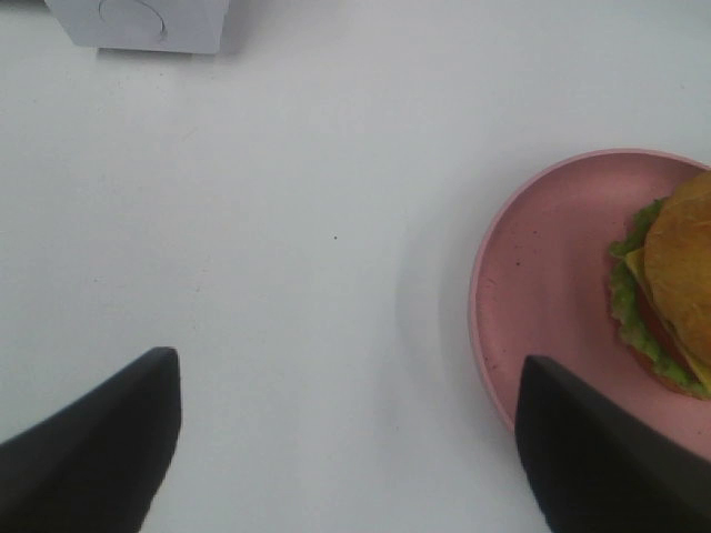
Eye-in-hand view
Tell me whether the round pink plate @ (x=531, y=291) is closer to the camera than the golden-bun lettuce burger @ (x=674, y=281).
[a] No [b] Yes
a
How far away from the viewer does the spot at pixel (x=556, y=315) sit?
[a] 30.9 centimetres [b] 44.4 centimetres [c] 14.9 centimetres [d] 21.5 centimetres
a
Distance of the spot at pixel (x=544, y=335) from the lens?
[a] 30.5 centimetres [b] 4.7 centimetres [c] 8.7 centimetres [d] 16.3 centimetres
a
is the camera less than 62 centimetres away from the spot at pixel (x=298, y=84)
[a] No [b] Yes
b
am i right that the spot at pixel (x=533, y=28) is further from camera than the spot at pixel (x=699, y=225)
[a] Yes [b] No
a
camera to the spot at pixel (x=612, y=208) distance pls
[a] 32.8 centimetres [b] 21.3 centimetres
a
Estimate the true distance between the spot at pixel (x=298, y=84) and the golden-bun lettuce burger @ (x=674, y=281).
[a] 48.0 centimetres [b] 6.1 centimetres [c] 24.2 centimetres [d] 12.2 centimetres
c
